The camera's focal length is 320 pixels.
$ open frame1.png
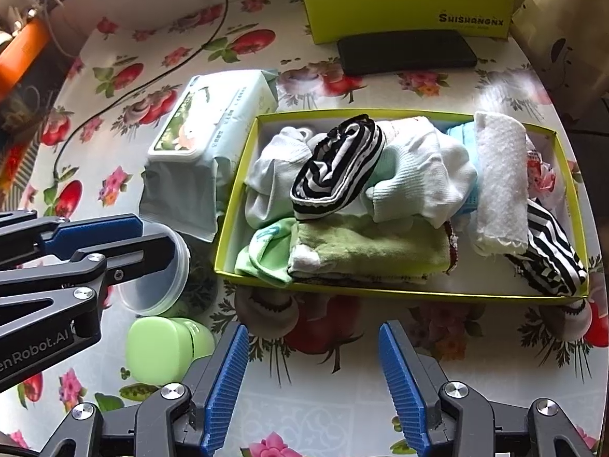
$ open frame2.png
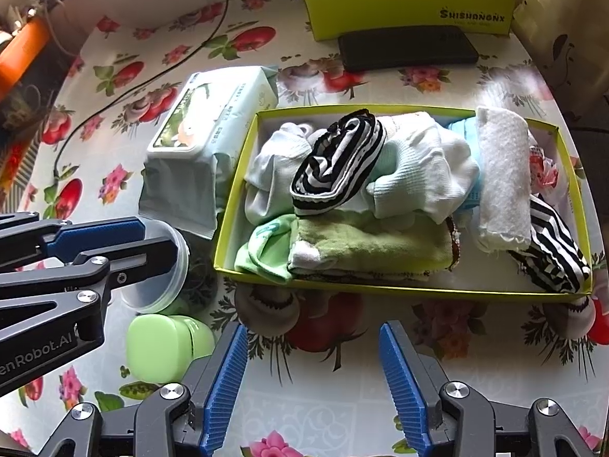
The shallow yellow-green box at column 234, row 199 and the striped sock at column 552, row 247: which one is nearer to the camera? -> The striped sock.
